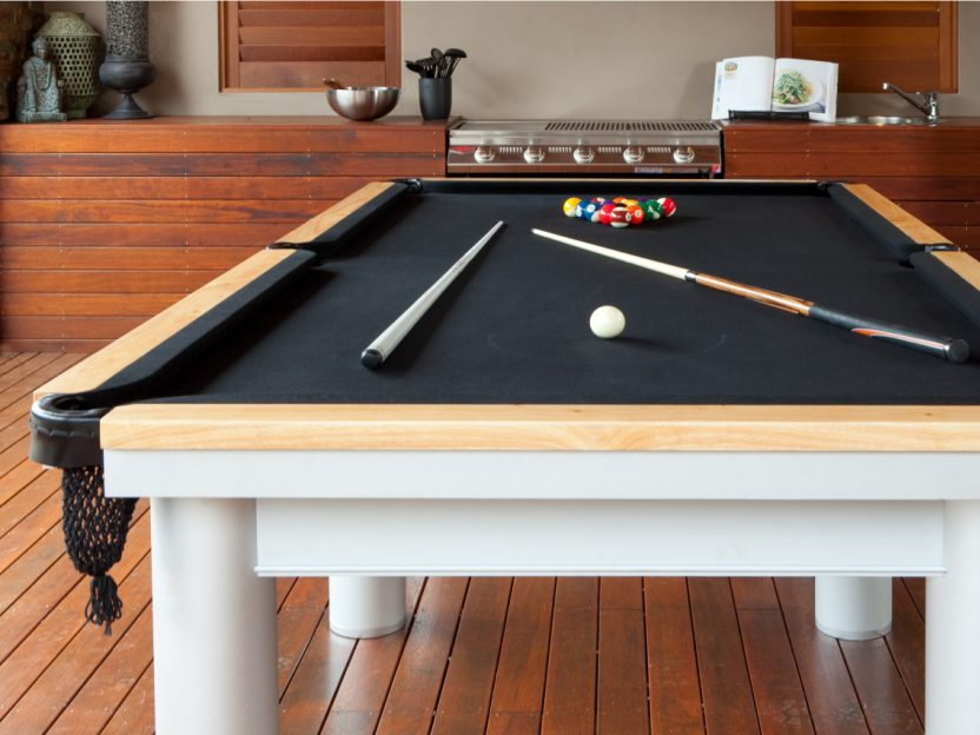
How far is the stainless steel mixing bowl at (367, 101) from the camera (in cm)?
523.8
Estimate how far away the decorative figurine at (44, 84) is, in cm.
525.0
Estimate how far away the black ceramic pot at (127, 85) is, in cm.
538.7
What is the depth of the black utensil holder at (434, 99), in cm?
531.6
